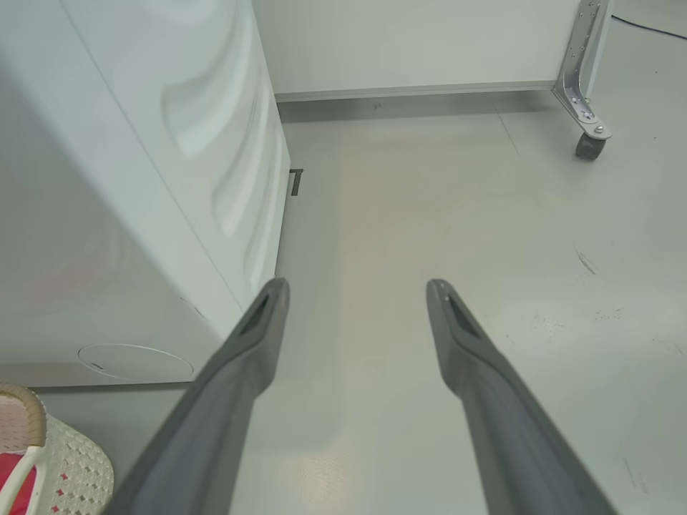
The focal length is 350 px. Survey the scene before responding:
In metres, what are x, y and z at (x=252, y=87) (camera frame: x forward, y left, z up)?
(0.449, 0.117, 0.220)

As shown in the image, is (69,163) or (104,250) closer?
(69,163)

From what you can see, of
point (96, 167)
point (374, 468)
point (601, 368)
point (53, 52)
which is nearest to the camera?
point (53, 52)

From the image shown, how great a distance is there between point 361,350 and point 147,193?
30.4 centimetres

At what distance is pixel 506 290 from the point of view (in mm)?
476

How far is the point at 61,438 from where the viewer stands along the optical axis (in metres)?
0.292

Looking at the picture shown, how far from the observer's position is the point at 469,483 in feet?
1.099

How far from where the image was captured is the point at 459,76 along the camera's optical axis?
2.301 ft

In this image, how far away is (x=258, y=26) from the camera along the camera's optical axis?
2.074 ft

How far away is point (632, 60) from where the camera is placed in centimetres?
89.3

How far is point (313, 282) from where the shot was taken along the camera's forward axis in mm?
509

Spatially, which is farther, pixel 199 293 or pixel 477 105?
pixel 477 105

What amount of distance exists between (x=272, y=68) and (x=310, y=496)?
28.17 inches

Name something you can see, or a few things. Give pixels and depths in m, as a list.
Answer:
- caster (590, 139): 0.612 m

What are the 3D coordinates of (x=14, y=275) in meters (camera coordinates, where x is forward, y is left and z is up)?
(0.234, 0.228, -0.013)

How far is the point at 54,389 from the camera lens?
0.431 m

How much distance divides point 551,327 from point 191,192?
43.6 centimetres

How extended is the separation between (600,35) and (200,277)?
839 mm
